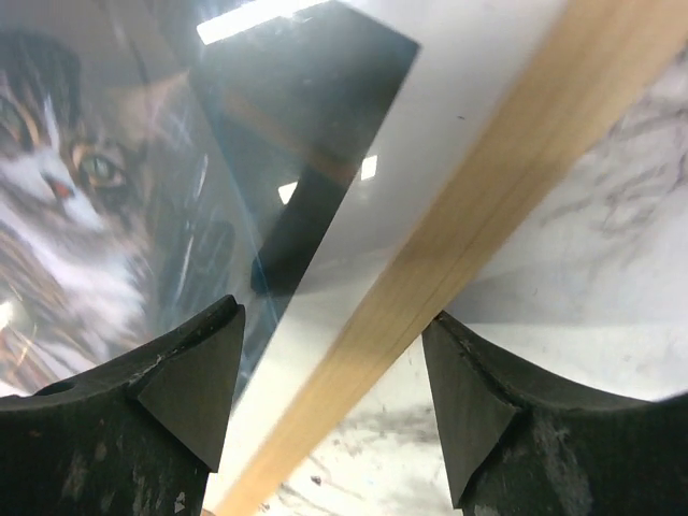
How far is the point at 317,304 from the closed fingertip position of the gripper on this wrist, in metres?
0.013

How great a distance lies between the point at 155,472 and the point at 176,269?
10.2 centimetres

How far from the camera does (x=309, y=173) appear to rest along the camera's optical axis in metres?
0.128

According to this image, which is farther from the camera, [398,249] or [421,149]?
[398,249]

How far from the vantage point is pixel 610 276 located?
0.121m

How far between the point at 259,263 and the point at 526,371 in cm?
10.1

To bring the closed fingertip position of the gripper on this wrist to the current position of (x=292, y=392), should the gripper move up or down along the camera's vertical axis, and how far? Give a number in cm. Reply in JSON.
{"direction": "down", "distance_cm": 4.3}

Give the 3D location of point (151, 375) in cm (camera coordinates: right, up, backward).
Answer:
(-4.0, -2.3, -8.5)

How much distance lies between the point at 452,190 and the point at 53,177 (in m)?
0.150

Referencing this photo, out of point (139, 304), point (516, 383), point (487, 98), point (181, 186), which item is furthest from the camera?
point (139, 304)

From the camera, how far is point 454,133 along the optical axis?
0.109 m

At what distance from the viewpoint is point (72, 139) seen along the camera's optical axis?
0.147 m

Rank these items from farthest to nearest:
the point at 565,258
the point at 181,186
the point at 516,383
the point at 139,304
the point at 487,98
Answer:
the point at 139,304
the point at 181,186
the point at 565,258
the point at 487,98
the point at 516,383

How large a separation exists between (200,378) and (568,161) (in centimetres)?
10.9

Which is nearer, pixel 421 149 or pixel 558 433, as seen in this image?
pixel 558 433

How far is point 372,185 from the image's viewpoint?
12.5cm

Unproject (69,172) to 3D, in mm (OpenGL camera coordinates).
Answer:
(-105, 33, -157)

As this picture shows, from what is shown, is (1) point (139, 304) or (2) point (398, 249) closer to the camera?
(2) point (398, 249)

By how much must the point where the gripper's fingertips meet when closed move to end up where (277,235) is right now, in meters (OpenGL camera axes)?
(-0.018, 0.028, 0.003)

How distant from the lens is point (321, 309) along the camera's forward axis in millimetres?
162

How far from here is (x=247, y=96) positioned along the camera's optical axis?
0.119 metres

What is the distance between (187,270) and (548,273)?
134mm

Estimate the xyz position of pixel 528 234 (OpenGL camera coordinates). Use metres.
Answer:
(0.052, 0.008, -0.121)

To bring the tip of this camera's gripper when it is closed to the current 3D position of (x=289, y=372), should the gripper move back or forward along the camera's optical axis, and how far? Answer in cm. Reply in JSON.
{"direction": "forward", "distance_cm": 4.3}

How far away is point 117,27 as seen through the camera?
118mm

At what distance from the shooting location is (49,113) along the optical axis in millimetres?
143

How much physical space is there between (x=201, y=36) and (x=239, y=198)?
0.161 ft
